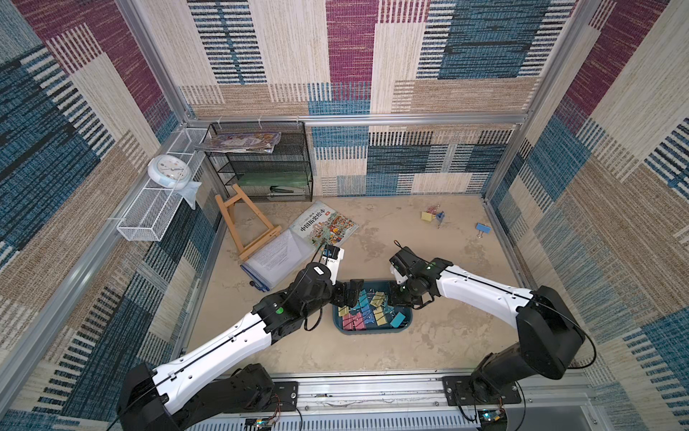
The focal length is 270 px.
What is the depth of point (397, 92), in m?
0.90
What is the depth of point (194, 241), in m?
1.01
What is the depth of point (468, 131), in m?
1.03
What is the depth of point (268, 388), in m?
0.66
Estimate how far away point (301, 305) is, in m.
0.55
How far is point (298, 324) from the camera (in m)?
0.55
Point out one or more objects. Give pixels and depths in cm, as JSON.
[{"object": "wooden tabletop easel", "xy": [244, 254], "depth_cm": 99.2}, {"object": "black stapler on shelf", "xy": [274, 189], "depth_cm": 112.4}, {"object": "clear mesh document pouch", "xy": [270, 267], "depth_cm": 100.5}, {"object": "magazine on rack top", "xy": [265, 142], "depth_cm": 88.5}, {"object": "black mesh shelf rack", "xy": [282, 174], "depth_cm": 110.5}, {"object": "white round clock", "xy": [176, 172], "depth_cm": 77.2}]
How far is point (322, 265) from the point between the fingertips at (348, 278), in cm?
18.8
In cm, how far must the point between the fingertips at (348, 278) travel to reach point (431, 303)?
22.4
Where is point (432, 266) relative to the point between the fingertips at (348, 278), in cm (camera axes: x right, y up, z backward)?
19.7, 5.3, 11.9
